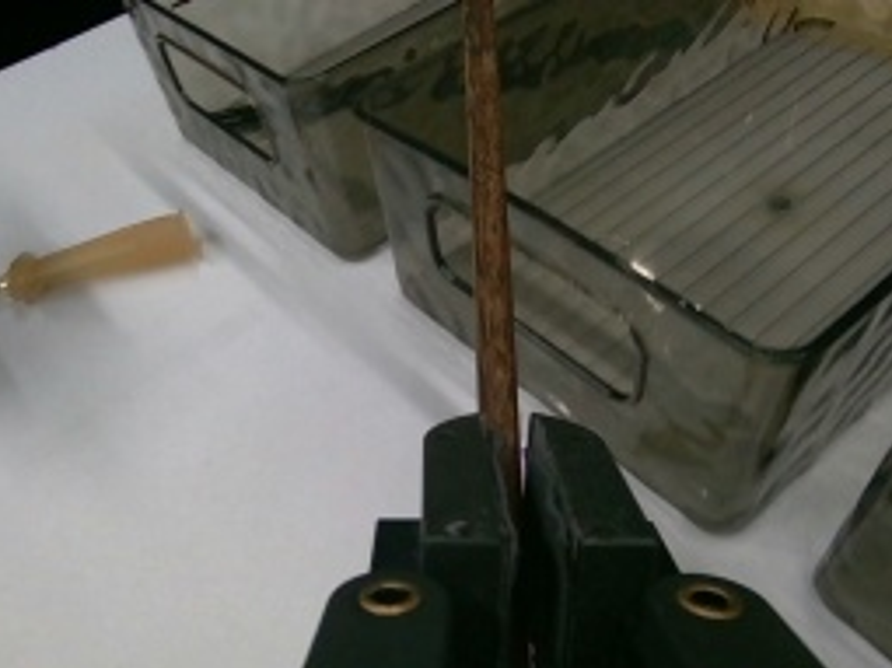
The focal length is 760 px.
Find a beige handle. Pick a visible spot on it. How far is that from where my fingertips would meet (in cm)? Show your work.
Where the fingertips would meet: at (489, 464), depth ~ 11.2 cm
Beige handle: at (155, 243), depth ~ 31.0 cm
Forward = object depth - fingertip depth = 31.0 - 11.2 = 19.8 cm
Right of the fingertips ~ -12.1 cm
Down from the fingertips ~ -7.9 cm
Total distance = sqrt(forward**2 + right**2 + down**2) = sqrt(19.8**2 + (-12.1)**2 + (-7.9)**2) = 24.5 cm
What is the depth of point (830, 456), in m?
0.218
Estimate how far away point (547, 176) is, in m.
0.311
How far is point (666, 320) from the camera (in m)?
0.168
